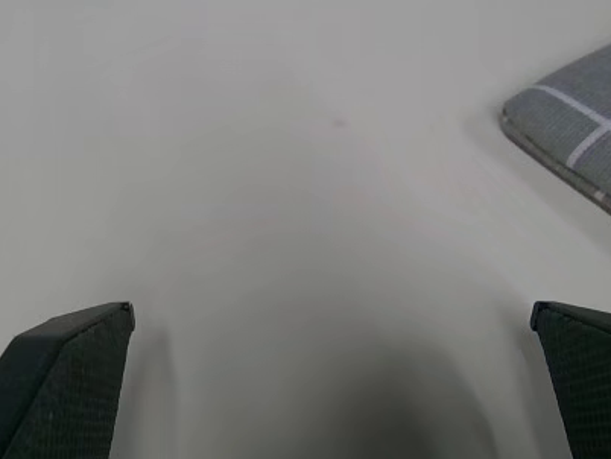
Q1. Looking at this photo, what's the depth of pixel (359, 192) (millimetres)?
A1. 141 mm

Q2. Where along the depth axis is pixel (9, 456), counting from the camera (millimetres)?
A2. 57 mm

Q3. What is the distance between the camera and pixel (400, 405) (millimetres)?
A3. 107 mm

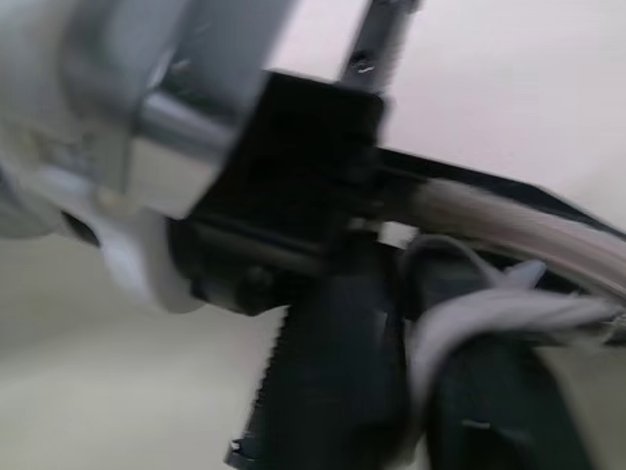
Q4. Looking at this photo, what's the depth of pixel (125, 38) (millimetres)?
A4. 65 mm

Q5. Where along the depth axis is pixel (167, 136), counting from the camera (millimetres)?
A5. 65 mm

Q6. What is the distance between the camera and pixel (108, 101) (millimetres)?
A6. 66 mm

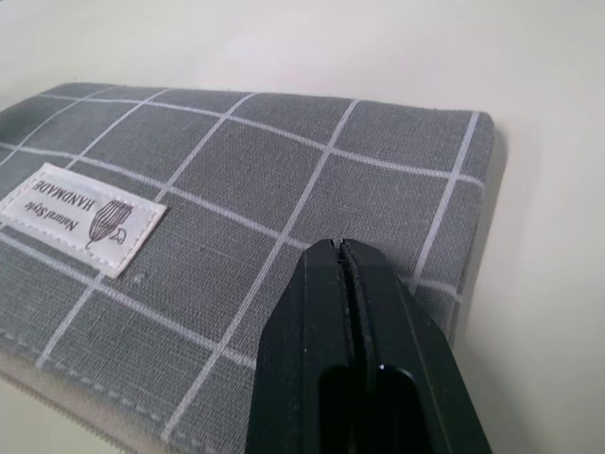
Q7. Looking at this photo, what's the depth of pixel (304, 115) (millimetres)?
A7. 131 mm

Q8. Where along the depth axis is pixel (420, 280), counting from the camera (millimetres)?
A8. 91 mm

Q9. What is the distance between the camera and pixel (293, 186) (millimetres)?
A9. 115 mm

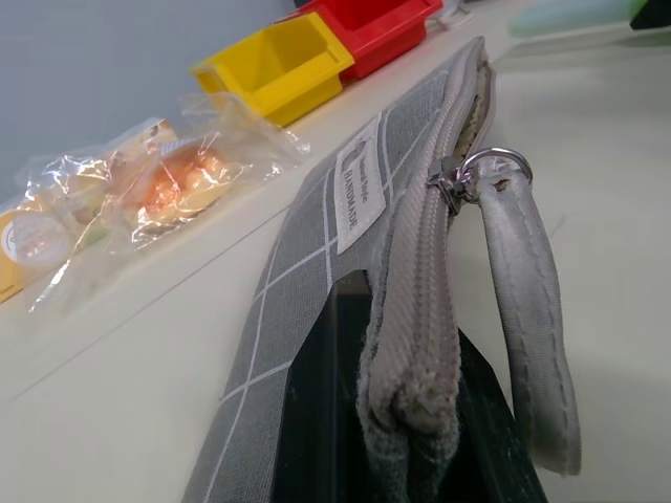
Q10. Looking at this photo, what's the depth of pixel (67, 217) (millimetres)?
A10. 357 mm

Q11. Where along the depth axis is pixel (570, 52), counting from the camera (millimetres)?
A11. 281 mm

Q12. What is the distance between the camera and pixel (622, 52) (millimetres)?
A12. 250 mm

